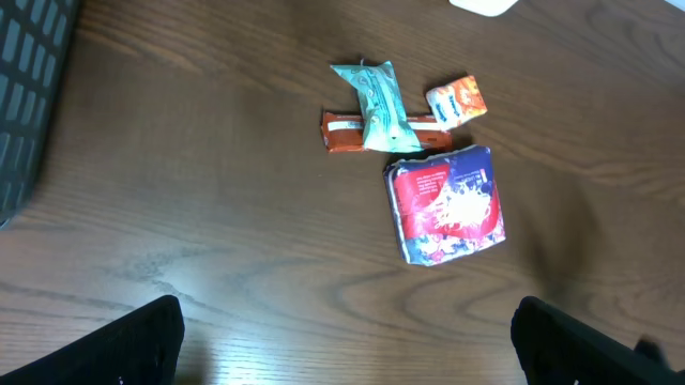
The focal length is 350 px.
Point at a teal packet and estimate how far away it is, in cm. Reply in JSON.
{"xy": [391, 137], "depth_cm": 37.9}
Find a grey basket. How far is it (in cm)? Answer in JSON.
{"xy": [36, 20], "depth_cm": 25.7}
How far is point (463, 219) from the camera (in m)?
0.41
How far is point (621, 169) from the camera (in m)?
0.59
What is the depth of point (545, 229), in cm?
53.2
